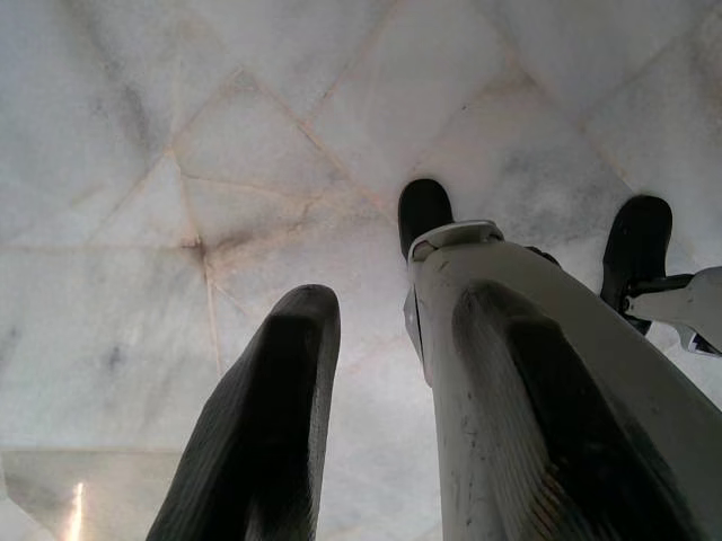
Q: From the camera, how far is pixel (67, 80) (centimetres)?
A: It's 61.8 cm away.
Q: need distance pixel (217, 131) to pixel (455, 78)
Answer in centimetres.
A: Estimated: 32.0 cm.
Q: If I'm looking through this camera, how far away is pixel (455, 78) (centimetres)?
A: Maybe 58.4 cm.
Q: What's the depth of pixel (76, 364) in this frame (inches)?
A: About 27.5 in from the camera.
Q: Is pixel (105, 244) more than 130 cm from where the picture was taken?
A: No.
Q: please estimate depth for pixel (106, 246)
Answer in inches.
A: It's 25.9 in away.
